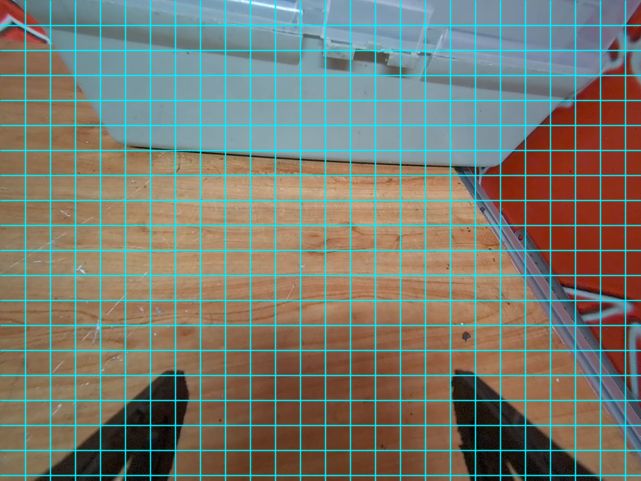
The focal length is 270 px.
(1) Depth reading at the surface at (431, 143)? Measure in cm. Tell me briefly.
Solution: It's about 26 cm away.
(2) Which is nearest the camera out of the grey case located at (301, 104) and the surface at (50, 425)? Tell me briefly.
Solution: The surface at (50, 425) is closer to the camera.
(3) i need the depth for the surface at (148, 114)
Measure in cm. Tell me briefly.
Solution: 21 cm from the camera.
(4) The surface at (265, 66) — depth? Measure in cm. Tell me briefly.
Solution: Approximately 19 cm.
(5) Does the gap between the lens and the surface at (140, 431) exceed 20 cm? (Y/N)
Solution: N
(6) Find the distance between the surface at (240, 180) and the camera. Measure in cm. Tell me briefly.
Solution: 24 cm or so.
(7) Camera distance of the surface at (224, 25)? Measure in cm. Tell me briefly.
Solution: It's about 16 cm away.
